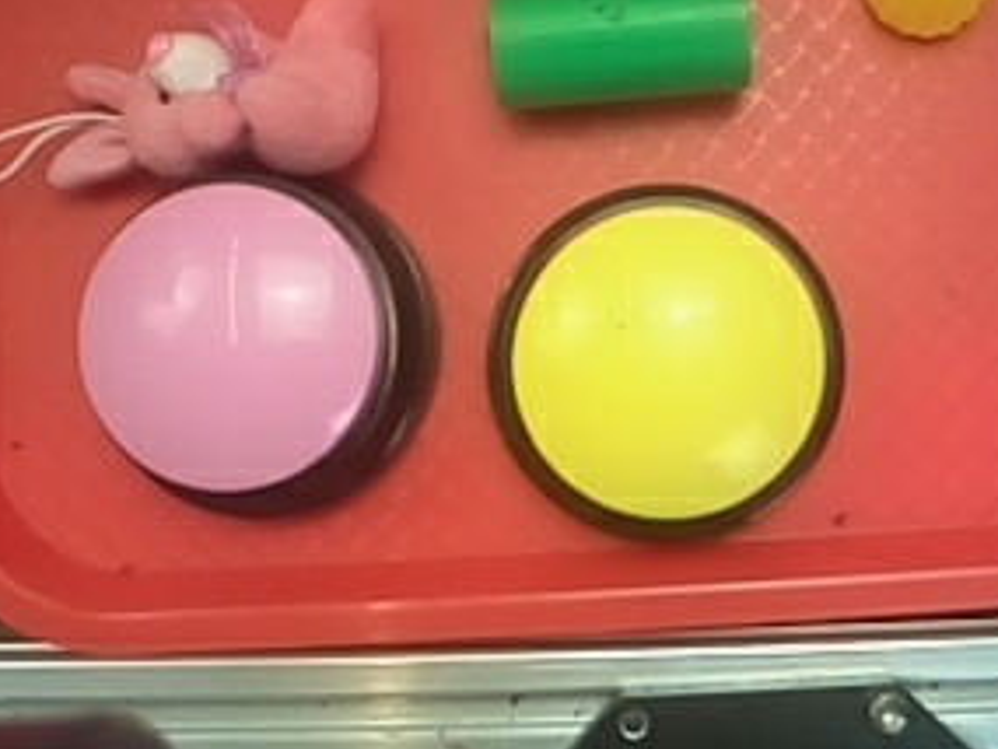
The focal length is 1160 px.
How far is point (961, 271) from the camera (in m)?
0.29
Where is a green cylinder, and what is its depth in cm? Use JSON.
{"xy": [618, 40], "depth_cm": 26.5}
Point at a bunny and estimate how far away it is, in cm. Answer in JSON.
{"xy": [239, 96], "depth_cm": 25.8}
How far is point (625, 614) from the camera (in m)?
0.28
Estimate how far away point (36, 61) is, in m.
0.29
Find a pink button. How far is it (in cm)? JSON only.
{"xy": [239, 334], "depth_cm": 25.4}
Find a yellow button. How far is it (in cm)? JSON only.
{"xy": [670, 358], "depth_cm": 25.6}
